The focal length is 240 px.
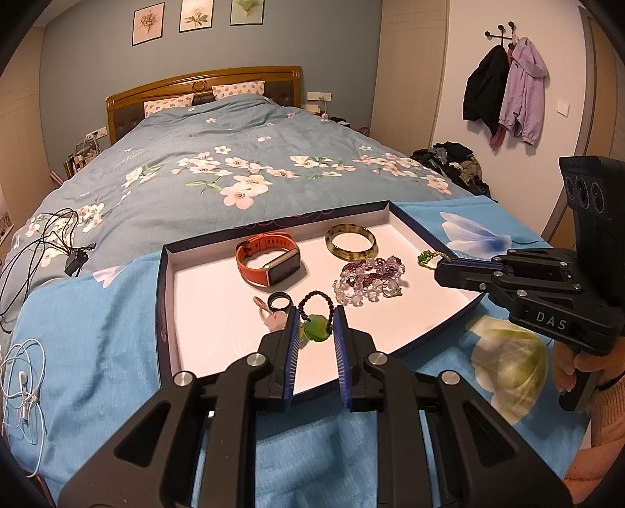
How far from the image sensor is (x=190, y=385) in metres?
0.062

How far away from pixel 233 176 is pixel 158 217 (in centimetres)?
20.9

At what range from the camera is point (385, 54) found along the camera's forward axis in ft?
5.756

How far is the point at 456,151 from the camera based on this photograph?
4.523ft

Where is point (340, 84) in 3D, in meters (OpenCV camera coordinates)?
(0.252, -1.681, 1.983)

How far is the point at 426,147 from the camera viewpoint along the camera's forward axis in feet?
5.852

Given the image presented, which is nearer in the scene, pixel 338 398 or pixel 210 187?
pixel 338 398

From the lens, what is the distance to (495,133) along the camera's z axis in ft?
3.560

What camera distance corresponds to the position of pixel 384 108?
2.102 metres

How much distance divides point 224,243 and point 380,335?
0.609 ft

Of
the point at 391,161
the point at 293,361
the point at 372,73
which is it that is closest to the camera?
the point at 293,361

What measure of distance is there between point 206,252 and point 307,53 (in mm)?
2331

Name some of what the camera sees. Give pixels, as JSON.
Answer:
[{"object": "black cord", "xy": [314, 297]}]

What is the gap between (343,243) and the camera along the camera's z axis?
0.291 meters

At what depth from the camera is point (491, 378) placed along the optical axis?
0.154 meters

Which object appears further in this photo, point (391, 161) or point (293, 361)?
point (391, 161)

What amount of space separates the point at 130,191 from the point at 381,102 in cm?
243.8

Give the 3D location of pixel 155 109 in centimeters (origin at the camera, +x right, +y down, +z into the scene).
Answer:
(-126.7, -113.5, 134.0)
